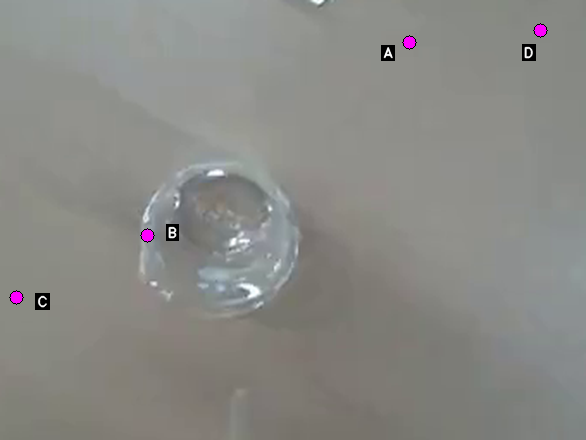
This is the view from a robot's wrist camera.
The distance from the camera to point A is 42 cm.
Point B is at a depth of 42 cm.
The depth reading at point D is 42 cm.
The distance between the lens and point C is 42 cm.
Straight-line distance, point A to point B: 20 cm.
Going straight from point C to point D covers 36 cm.
